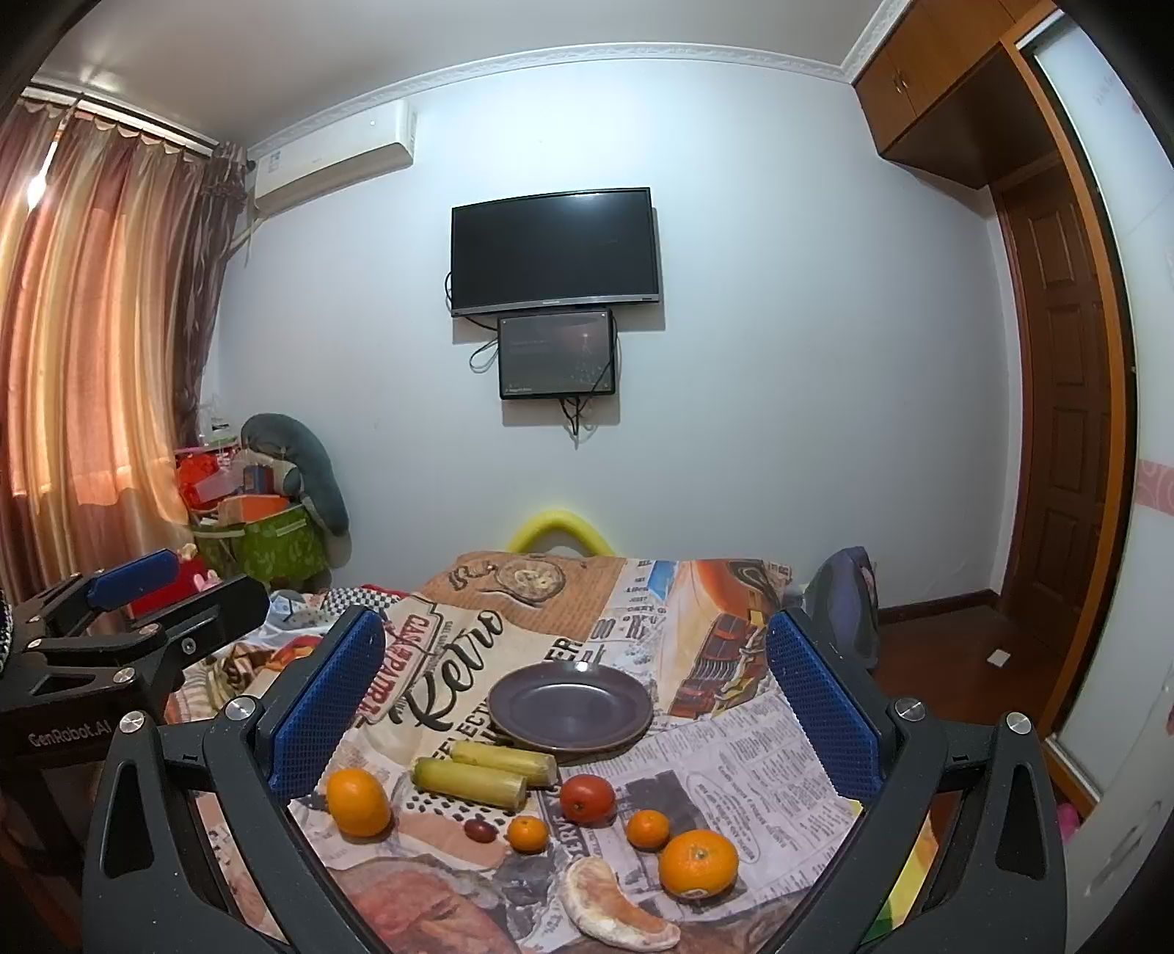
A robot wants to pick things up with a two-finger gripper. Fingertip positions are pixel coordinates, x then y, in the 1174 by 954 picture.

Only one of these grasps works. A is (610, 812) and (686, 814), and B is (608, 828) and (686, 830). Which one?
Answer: B

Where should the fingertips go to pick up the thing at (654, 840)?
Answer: [[614, 828], [680, 833]]

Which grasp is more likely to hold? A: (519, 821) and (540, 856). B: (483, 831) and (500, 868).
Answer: A

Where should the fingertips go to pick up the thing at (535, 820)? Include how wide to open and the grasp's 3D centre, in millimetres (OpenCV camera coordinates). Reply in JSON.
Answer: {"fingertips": [[504, 852], [549, 824]], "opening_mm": 50, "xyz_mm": [-39, 295, 296]}

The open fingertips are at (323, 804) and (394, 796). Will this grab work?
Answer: Yes

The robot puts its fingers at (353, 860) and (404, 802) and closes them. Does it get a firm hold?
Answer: No

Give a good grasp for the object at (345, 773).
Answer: [[320, 816], [398, 794]]

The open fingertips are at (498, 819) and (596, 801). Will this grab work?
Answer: No

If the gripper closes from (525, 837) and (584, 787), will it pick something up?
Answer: No

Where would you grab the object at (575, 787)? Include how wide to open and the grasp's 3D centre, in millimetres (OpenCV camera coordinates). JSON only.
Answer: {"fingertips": [[548, 804], [627, 804]], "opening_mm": 71, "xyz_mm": [13, 286, 335]}

